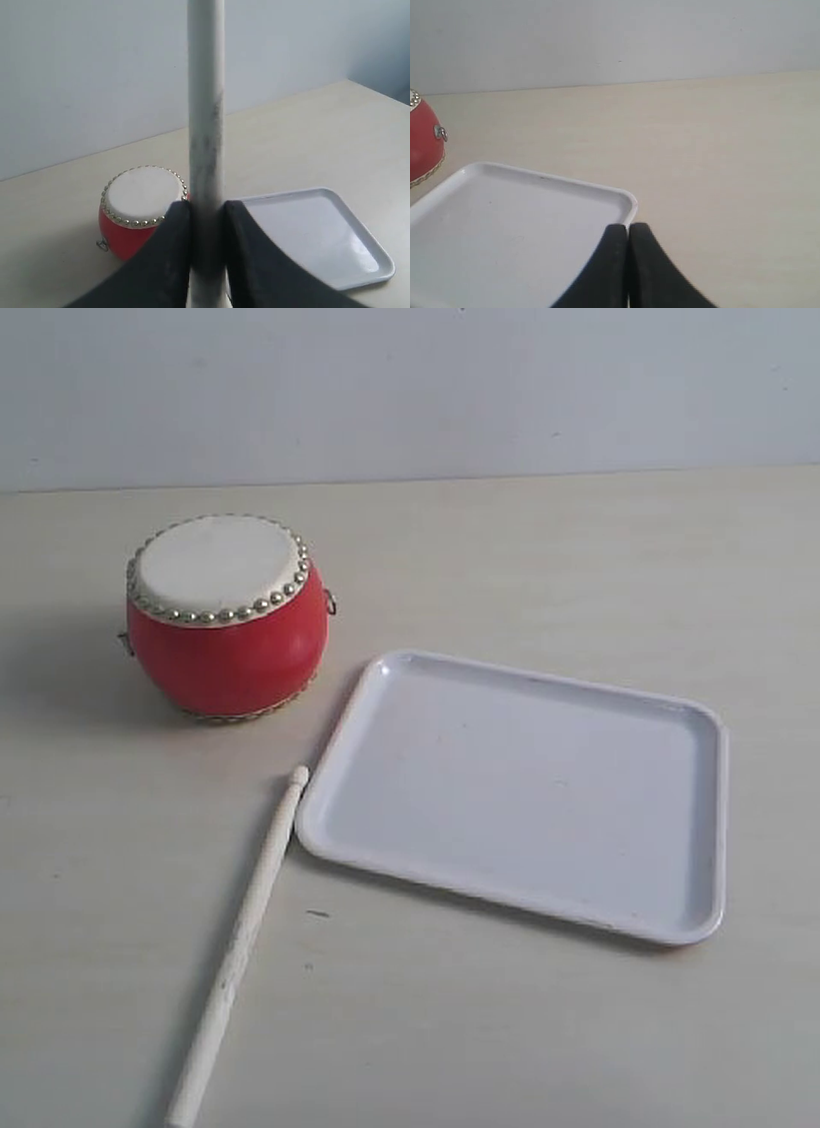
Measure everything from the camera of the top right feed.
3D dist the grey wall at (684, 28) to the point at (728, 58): 10 cm
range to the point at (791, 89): 60 cm
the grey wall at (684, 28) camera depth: 62 cm
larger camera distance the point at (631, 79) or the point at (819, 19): the point at (631, 79)
